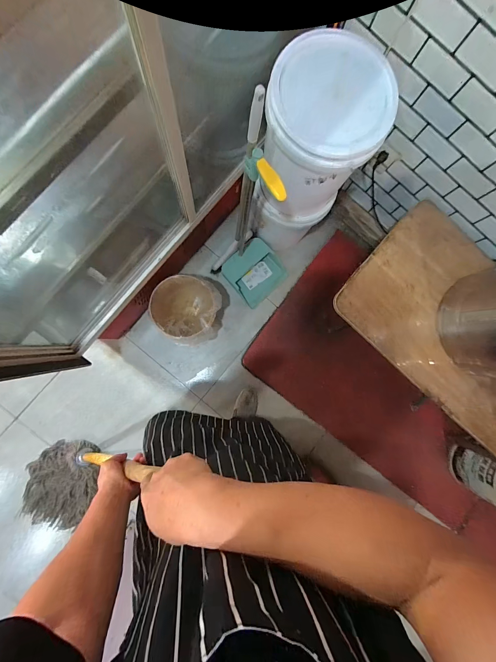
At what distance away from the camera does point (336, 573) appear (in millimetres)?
234

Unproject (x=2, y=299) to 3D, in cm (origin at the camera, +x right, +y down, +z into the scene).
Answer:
(-63.4, -8.1, 69.8)

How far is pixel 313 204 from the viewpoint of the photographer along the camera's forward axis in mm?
1012

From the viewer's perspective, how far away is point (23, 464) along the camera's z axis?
128.7 cm

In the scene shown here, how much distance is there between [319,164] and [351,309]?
0.473m

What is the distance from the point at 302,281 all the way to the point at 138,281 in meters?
0.836

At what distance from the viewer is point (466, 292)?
906mm

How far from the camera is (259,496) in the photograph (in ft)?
0.884

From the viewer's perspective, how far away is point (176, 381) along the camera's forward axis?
4.347 ft

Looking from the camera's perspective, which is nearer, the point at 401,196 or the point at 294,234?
the point at 401,196

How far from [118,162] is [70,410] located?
3.668ft

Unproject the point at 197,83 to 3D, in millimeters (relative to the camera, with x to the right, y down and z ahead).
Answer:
(-156, -764, 836)

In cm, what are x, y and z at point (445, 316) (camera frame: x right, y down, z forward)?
(70.3, -5.1, 96.3)

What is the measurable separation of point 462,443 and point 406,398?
1.051 ft

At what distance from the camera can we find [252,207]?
1202 millimetres

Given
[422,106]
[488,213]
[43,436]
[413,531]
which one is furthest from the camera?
[43,436]

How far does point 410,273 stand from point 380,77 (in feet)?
1.958

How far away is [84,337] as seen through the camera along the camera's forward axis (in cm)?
92.0

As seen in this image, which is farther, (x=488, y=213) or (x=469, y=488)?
(x=469, y=488)

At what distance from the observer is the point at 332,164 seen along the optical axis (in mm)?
713

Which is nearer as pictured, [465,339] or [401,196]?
[465,339]

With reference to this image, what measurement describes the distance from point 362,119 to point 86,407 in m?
1.529

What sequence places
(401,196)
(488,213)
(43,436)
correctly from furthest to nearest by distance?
(43,436) → (401,196) → (488,213)
